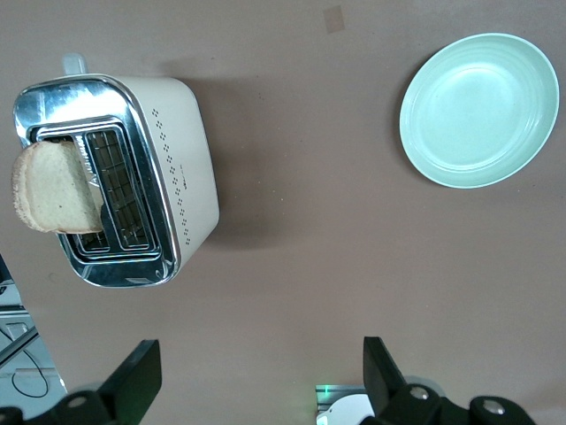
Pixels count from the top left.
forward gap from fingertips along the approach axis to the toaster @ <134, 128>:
0.204 m
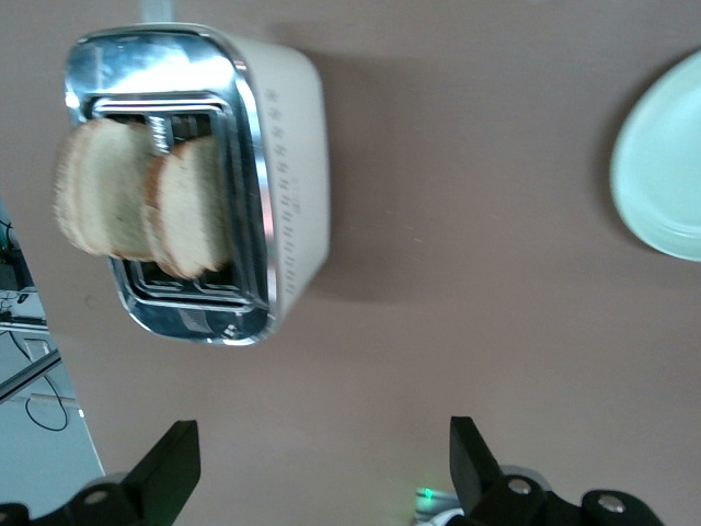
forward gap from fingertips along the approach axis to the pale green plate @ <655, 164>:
0.254 m
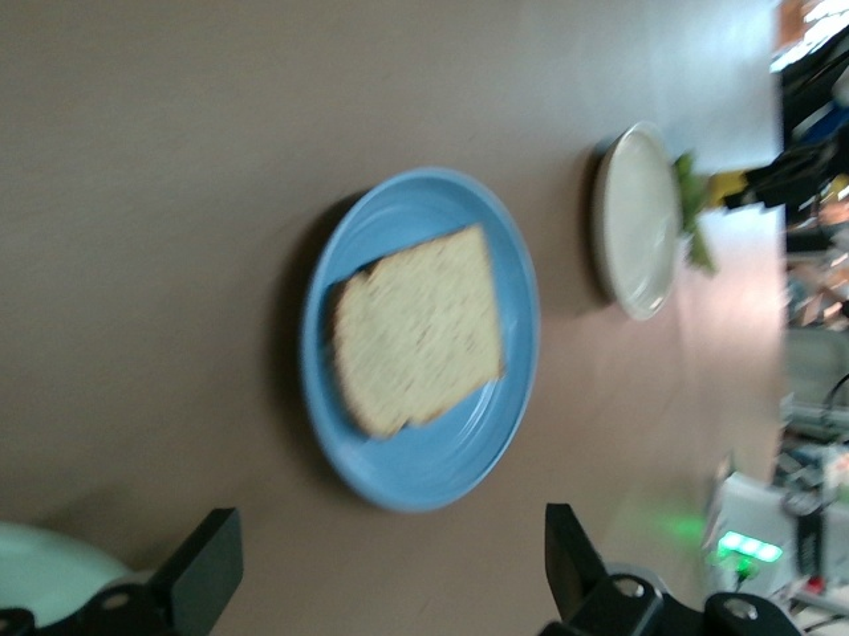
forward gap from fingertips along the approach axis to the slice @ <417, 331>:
0.134 m
